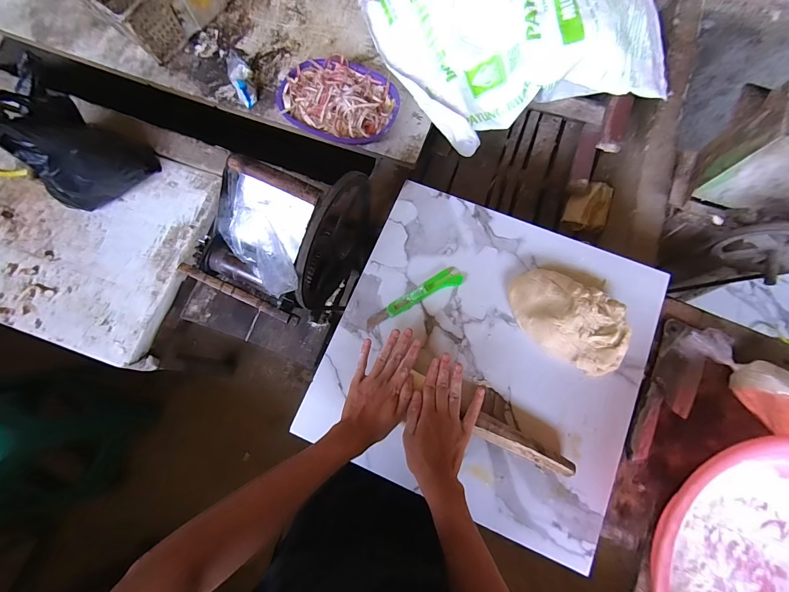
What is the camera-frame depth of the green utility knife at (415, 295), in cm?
61.2
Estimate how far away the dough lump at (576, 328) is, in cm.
57.6
